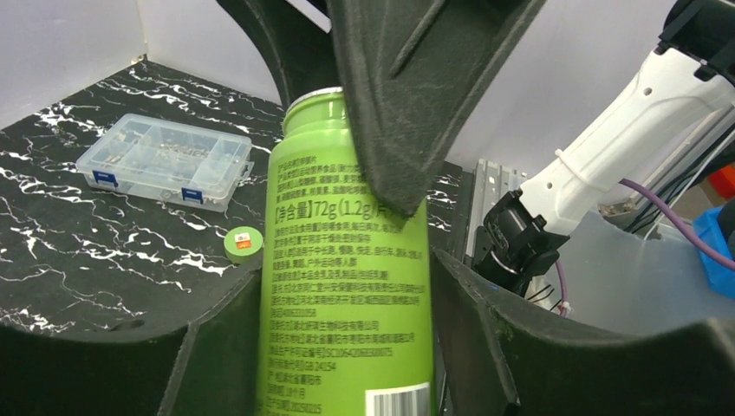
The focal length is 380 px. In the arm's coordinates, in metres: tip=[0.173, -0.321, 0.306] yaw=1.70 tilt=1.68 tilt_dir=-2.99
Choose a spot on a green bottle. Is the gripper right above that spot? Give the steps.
Green bottle: at (345, 354)
Going straight down, the gripper lands at: (354, 256)
Error right in the picture ≈ -0.007 m
Error up in the picture ≈ -0.056 m
Picture right, in the arm's axes = (cos(yaw), sin(yaw)) = (cos(1.70), sin(1.70)) = (-0.129, 0.992)
Picture up, in the arm's axes = (-sin(yaw), cos(yaw)) = (-0.992, -0.129)
Move = error right × picture right + error up × picture up = -0.007 × (-0.129, 0.992) + (-0.056) × (-0.992, -0.129) = (0.056, 0.000) m
New position = tip + move = (0.173, -0.321) + (0.056, 0.000) = (0.229, -0.321) m
Length of the move = √(0.056² + 0.000²) = 0.056 m
Lined up (within 0.02 m)? 0.056 ≥ 0.02, so no
